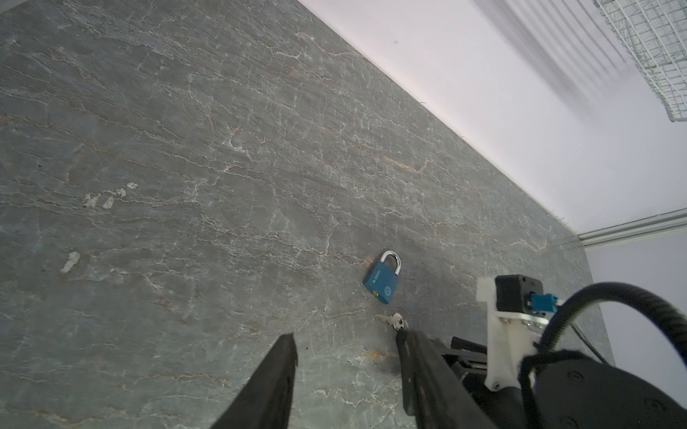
**Is moving the gripper left a move away from the small blue padlock near (380, 282)? Write 1 for yes and 0 for no.**
1

**Toward which side of the picture must the silver key near (394, 320) be pushed to come into line with the gripper?**
left

